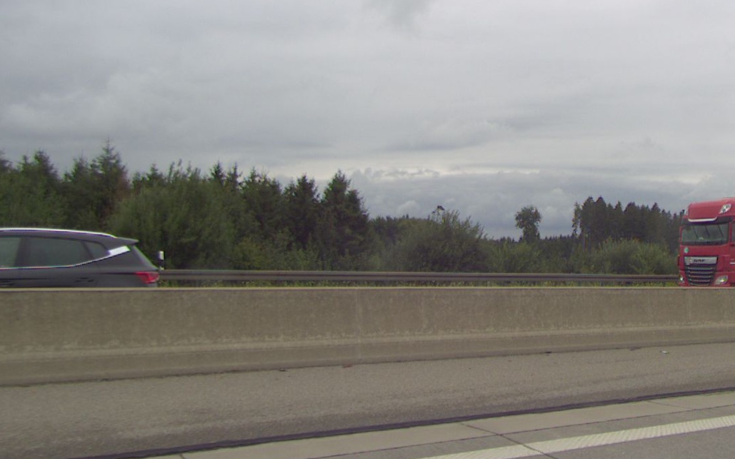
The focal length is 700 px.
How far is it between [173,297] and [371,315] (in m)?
2.33

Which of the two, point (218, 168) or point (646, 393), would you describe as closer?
point (646, 393)

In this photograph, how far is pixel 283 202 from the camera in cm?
5668

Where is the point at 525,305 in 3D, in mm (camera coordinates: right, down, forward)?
(2239, 1027, 9736)

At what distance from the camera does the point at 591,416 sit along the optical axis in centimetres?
640

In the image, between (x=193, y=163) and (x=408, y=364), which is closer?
(x=408, y=364)

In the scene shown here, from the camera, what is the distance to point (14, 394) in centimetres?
684

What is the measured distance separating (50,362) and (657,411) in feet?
19.8

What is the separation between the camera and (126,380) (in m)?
7.32

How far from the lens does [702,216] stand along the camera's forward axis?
2798 centimetres

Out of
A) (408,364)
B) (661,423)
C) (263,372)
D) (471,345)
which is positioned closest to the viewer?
(661,423)

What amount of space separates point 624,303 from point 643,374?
7.75 ft

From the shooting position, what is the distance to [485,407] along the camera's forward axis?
273 inches

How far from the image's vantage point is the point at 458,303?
931 centimetres

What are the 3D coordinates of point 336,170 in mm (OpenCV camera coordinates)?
(-2408, -4588, 58175)

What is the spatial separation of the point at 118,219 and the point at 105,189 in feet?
34.5

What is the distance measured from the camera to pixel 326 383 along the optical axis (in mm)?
7526

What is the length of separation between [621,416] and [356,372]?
298 cm

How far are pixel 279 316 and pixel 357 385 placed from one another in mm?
1398

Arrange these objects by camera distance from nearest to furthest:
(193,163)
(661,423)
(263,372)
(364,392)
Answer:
(661,423), (364,392), (263,372), (193,163)

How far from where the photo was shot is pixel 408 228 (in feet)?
175

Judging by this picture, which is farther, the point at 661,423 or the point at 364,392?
the point at 364,392

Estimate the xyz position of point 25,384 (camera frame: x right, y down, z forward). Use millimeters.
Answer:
(-3219, 1425, 7130)
